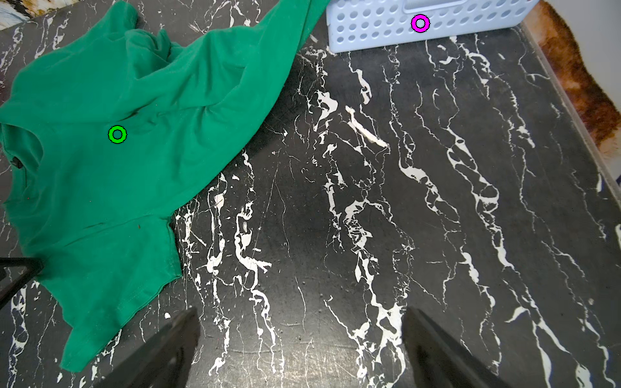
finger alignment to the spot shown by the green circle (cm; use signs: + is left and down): [28.4, -2.0]
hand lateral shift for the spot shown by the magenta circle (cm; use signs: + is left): -14.4
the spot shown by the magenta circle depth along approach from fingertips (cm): 26.6
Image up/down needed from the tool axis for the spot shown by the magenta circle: up
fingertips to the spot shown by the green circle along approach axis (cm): 27.2
